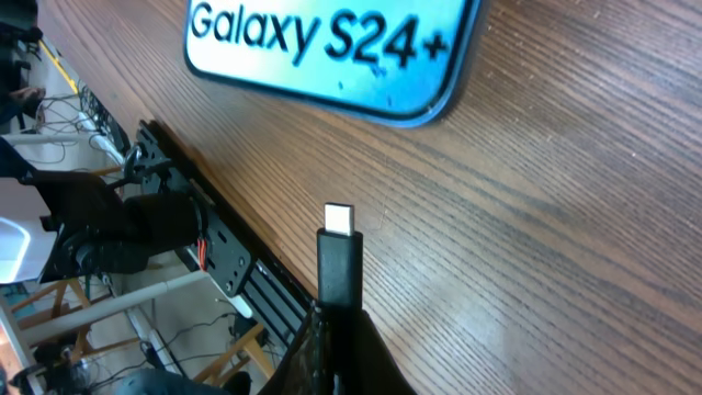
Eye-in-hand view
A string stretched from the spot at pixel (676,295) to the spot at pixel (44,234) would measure 39.7cm.
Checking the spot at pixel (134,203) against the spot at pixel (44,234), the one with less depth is the spot at pixel (44,234).
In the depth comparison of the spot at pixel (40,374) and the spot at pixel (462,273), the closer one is the spot at pixel (462,273).
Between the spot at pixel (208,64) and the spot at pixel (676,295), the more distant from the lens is the spot at pixel (676,295).
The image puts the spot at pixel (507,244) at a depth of 24.0cm.
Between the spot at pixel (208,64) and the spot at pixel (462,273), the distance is 22.8cm.
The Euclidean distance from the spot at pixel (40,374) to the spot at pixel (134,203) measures 121.3cm.
